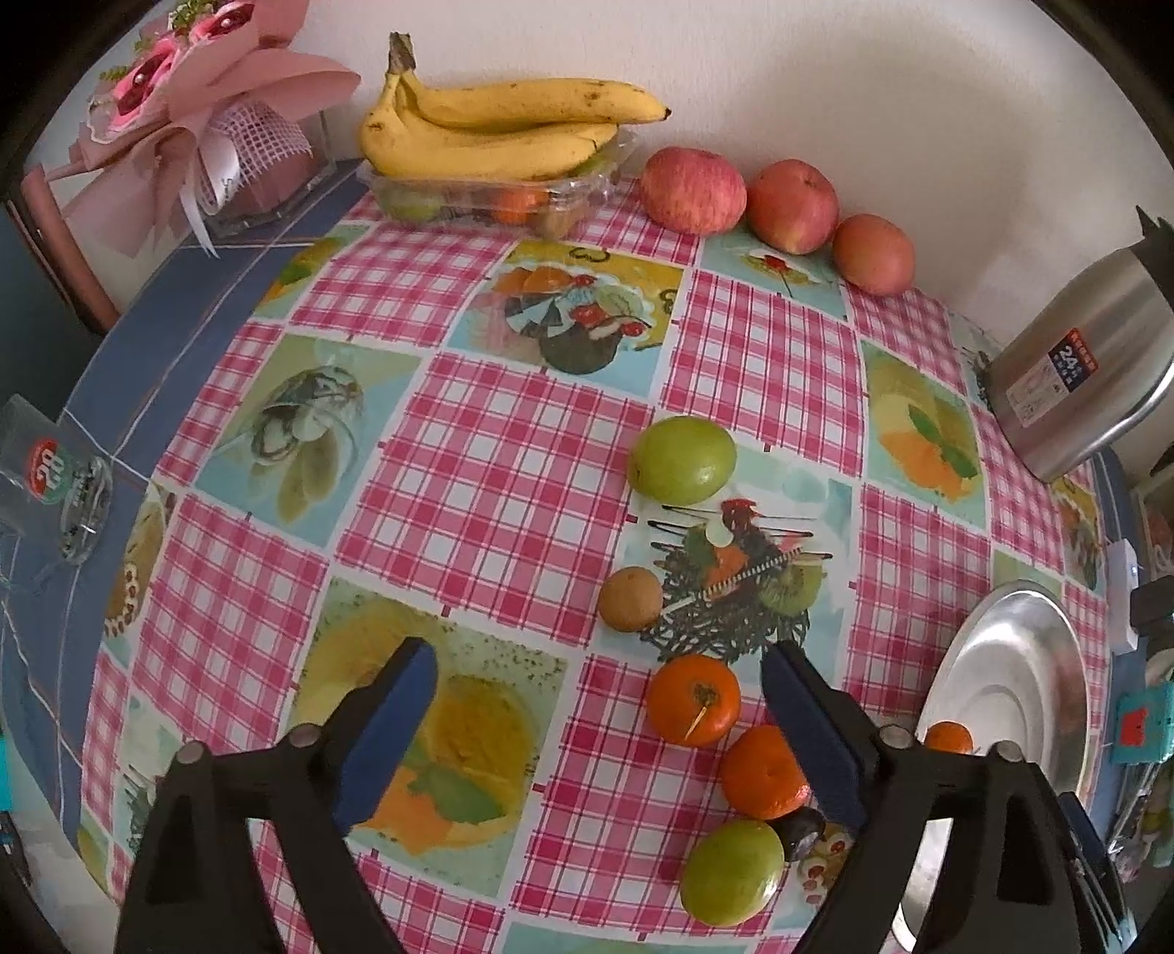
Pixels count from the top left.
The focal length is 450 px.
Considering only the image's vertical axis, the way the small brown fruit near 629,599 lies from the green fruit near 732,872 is up.
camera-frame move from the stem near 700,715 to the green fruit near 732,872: 1.4 cm right, 6.2 cm down and 2.2 cm back
